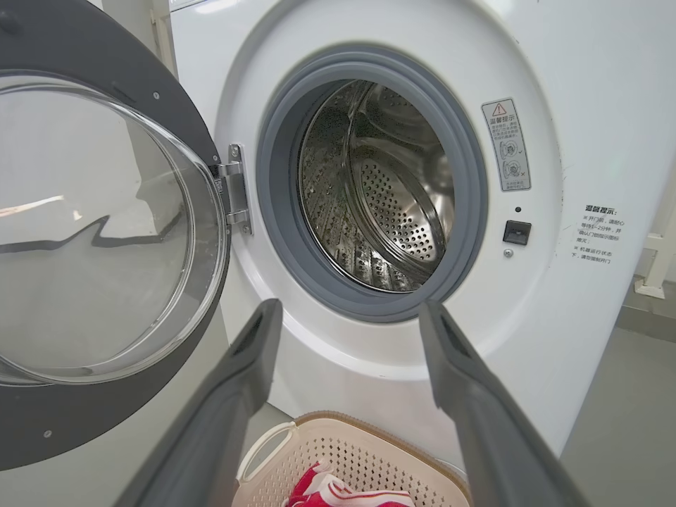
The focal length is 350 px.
Query: Checking: how far is pixel (23, 489) from my camera right now? I need it in cm. Tell me briefly.
Result: Around 54.7 cm.
Query: Tell me the distance between pixel (23, 489) and pixel (302, 218). I need it in cm. Tell me briefly.
Result: About 68.6 cm.
Query: How far is pixel (491, 130) from where the picture was taken? I need it in cm. Tell me briefly.
Result: Close to 32.4 cm.
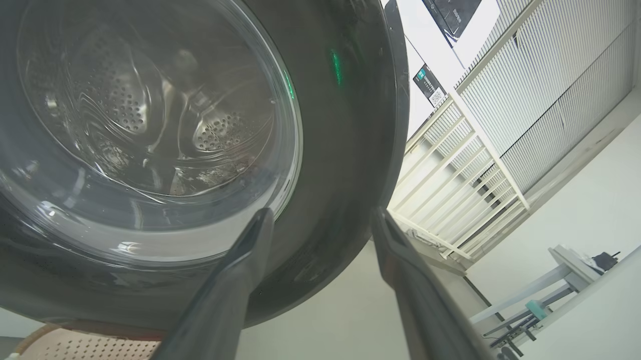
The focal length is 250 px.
Query: Checking: how far is pixel (533, 18) from my camera right now? I need it in cm. Tell me briefly.
Result: Around 138.0 cm.
Query: Tell me the distance between pixel (414, 179) and pixel (420, 222). I need it in cm. Tell me briefly.
Result: About 47.4 cm.
Query: How far is pixel (420, 222) from where the picture was taken? I need it in cm. Tell me briefly.
Result: Close to 204.0 cm.
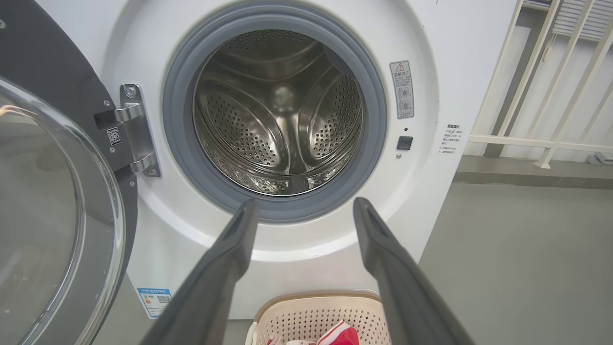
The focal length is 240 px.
Query: Checking: how far is pixel (109, 272) from my camera right now? I need it in cm. Tell me briefly.
Result: Around 26.3 cm.
Query: Tell me the distance between pixel (227, 203) and pixel (166, 224). I need it in cm. Tell me briefly.
Result: About 12.2 cm.
Query: How far is pixel (166, 224) from where the picture was taken? I need it in cm. Tell me briefly.
Result: Close to 42.6 cm.
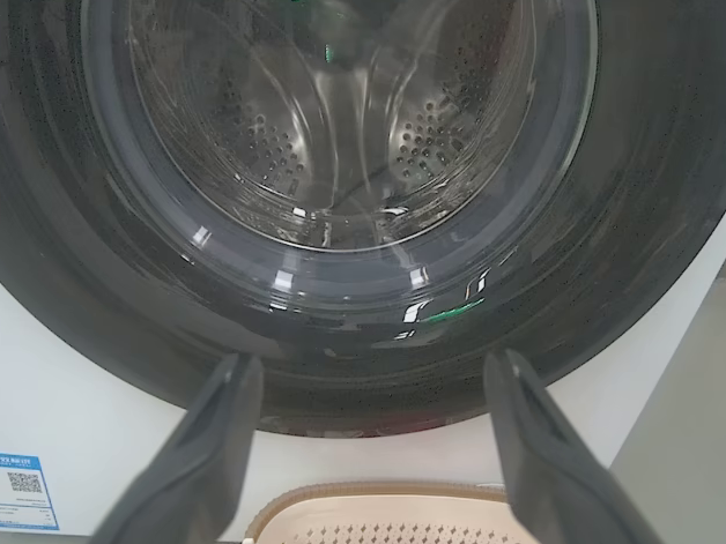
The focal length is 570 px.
Query: Checking: how far is pixel (527, 50) from my camera right now? I need it in cm. Tell me briefly.
Result: Around 36.8 cm.
Query: Tell me the distance between pixel (688, 30) and pixel (499, 153). I need it in cm. Tell me briefly.
Result: About 13.2 cm.
Query: How far is pixel (423, 322) from where the picture was taken? I need it in cm. Tell me briefly.
Result: Close to 43.0 cm.
